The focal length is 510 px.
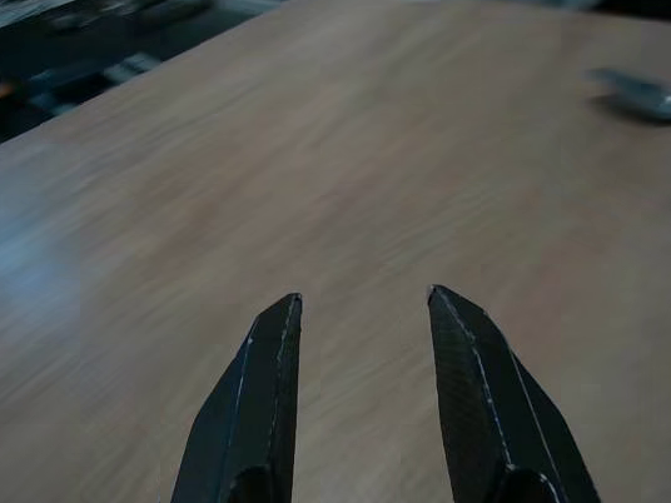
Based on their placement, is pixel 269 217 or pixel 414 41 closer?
pixel 269 217

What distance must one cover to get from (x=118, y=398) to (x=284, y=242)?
0.109 metres

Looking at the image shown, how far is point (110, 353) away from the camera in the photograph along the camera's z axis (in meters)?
0.228

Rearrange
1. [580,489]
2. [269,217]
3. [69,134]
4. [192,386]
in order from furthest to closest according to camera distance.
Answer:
[69,134] → [269,217] → [192,386] → [580,489]

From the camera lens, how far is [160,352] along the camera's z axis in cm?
22.5

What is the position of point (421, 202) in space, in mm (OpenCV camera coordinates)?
(47, -27, 280)

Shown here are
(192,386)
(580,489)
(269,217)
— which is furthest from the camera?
(269,217)

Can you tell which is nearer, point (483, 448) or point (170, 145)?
point (483, 448)

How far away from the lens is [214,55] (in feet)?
1.532

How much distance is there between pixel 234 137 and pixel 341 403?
224mm

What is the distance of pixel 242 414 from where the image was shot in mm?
69

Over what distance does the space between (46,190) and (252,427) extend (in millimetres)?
327

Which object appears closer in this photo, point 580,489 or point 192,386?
point 580,489

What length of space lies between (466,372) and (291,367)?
0.092ft

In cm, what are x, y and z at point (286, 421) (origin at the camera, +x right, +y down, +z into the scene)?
(-0.7, 2.5, 7.6)

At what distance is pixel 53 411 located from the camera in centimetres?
20.8

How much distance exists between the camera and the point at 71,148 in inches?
14.58

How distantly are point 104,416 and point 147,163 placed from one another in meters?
0.192

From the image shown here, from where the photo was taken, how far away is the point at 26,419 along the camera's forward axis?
20.6cm

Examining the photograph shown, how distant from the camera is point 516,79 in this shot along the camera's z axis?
1.213 ft

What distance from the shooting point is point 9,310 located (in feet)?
0.837

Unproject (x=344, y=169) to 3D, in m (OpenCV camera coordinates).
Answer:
(0.006, -0.050, 0.311)

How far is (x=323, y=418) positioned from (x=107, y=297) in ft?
0.437
